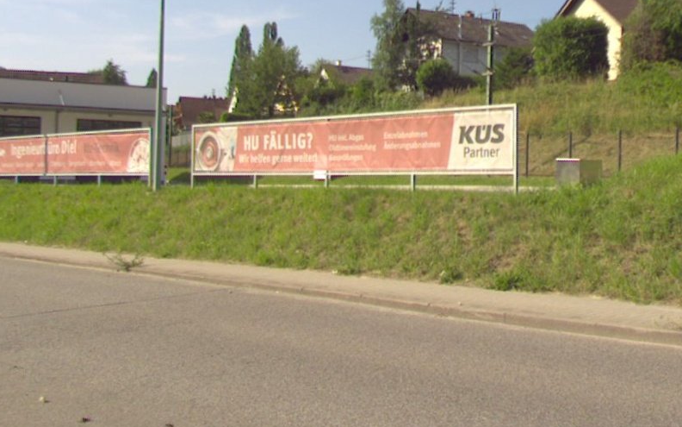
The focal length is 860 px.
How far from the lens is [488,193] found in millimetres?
11319

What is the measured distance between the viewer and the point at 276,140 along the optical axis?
15935 mm

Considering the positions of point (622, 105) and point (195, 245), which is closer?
point (195, 245)

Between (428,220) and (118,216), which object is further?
(118,216)

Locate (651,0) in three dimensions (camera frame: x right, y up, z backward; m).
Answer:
(20.74, 13.78, -54.78)

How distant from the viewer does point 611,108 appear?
46286mm

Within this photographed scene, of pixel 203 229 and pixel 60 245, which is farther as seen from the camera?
pixel 203 229

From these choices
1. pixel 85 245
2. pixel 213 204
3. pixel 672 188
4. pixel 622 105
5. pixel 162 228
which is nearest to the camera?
pixel 672 188

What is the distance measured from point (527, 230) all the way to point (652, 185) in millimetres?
1596

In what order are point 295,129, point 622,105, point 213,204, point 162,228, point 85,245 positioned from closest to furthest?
point 85,245, point 162,228, point 213,204, point 295,129, point 622,105

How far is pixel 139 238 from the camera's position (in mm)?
11996

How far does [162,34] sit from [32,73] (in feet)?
129

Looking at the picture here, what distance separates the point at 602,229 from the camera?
383 inches

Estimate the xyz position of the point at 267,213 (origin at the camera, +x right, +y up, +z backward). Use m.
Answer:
(-1.11, 0.01, -13.55)

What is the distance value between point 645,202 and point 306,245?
411cm

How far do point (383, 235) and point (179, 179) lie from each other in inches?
232

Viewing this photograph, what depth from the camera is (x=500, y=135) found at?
12.4m

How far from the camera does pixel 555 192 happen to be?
10.8m

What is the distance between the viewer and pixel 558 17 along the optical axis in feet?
189

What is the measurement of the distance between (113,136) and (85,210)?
3.56 metres

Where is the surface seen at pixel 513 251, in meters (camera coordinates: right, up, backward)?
(2.04, -0.43, -10.03)

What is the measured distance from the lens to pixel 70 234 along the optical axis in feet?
41.2

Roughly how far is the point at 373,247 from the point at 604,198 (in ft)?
9.46
